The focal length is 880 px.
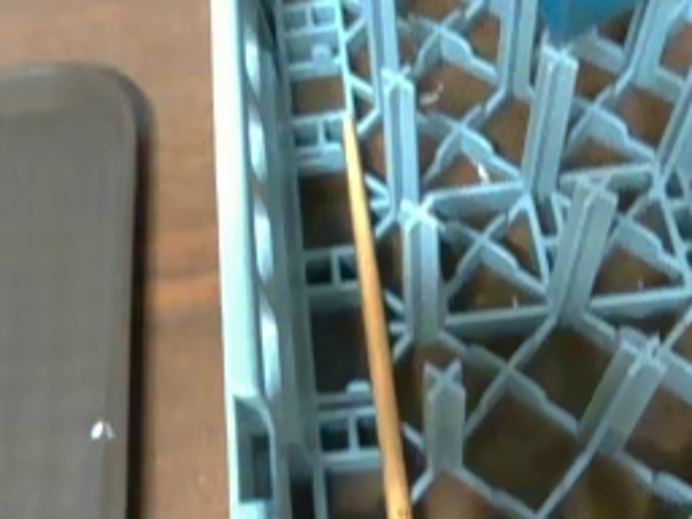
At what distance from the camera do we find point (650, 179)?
13.83 inches

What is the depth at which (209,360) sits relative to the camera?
0.351 meters

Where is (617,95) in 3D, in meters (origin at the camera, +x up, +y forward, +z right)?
(0.067, 0.374, 0.111)

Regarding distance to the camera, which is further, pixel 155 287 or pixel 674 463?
pixel 155 287

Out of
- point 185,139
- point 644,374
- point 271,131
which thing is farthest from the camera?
point 185,139

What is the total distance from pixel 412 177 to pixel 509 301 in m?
0.060

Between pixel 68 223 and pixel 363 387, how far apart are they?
6.42 inches

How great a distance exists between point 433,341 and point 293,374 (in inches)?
2.64

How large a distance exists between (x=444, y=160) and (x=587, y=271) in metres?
0.090

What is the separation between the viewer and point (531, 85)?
0.377 m

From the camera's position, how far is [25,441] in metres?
0.339

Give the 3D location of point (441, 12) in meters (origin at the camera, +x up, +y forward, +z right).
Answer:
(0.114, 0.417, 0.043)

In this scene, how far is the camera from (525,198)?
351 millimetres

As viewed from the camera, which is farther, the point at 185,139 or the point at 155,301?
the point at 185,139

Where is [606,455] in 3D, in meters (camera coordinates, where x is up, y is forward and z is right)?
(-0.067, 0.304, 0.089)

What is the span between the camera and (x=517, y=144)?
1.233 ft

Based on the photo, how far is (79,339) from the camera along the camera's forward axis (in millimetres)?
359

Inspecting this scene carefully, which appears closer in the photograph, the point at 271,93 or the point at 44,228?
the point at 271,93

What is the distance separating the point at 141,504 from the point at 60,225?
13.5 centimetres

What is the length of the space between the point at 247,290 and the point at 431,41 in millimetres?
182

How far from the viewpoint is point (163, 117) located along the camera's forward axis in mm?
414

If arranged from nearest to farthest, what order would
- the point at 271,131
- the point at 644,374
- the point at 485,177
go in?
the point at 644,374 < the point at 271,131 < the point at 485,177

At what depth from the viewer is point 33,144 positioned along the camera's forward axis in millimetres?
411
